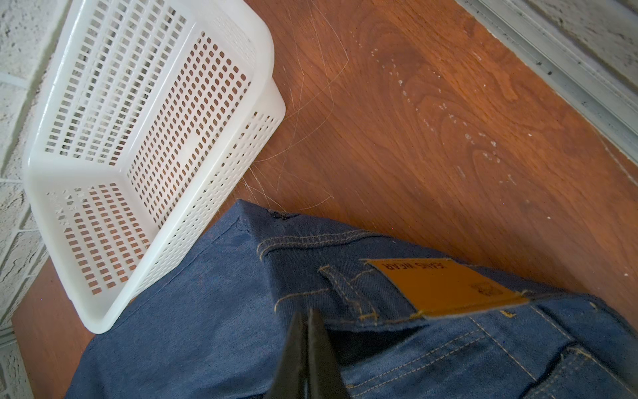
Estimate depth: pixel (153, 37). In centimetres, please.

29.4 centimetres

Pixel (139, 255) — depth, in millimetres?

325 millimetres

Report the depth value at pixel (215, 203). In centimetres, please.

27.2 centimetres

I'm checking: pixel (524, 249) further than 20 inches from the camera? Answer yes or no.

no

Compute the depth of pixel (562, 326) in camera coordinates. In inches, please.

6.4 inches

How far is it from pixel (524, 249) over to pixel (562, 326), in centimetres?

5.3 centimetres

